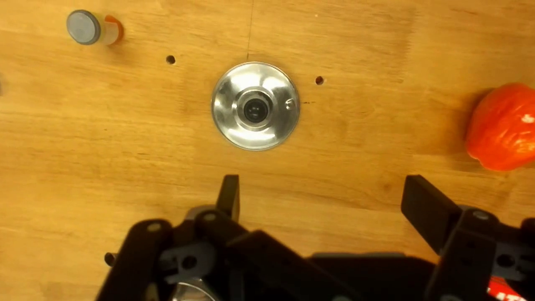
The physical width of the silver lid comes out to 9 centimeters.
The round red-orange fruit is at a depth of 28 centimeters.
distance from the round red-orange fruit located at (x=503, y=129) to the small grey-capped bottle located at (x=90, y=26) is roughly 39 centimeters
